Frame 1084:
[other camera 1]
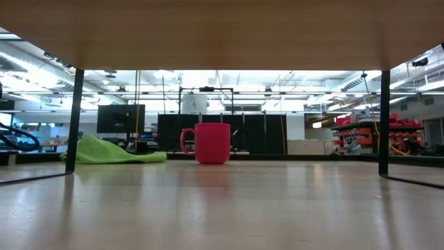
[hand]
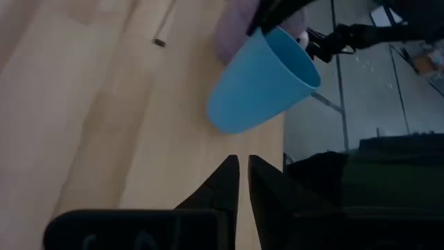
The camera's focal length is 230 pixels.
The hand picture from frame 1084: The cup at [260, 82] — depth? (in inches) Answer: around 7.9 inches
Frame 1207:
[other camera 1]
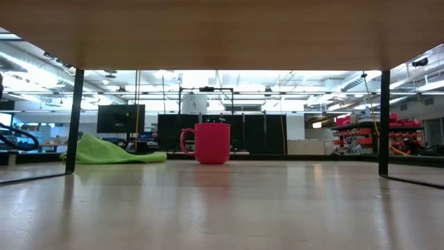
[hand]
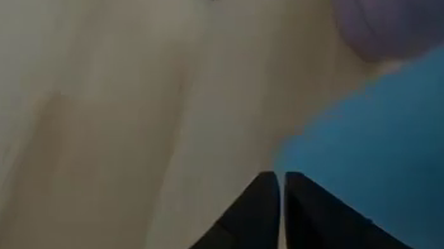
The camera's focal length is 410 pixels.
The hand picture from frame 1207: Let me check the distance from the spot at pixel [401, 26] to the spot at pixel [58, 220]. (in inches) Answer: around 9.5 inches
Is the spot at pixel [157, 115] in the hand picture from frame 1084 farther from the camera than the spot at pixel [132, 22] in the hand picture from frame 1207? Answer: no
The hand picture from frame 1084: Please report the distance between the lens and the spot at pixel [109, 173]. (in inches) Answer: around 13.1 inches
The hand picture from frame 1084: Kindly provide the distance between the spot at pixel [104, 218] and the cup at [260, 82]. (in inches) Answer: around 7.1 inches
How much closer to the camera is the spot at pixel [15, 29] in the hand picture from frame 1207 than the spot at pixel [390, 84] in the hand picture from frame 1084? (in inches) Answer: 113.4 inches
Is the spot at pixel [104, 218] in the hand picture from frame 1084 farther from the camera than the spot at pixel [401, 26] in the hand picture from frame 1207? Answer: no
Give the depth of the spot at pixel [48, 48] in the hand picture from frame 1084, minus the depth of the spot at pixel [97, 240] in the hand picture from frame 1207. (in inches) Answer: 1.7 inches
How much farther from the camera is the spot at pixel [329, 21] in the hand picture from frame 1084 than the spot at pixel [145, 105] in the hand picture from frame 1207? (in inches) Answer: 92.7 inches
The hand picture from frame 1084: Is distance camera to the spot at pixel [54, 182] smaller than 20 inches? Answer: yes
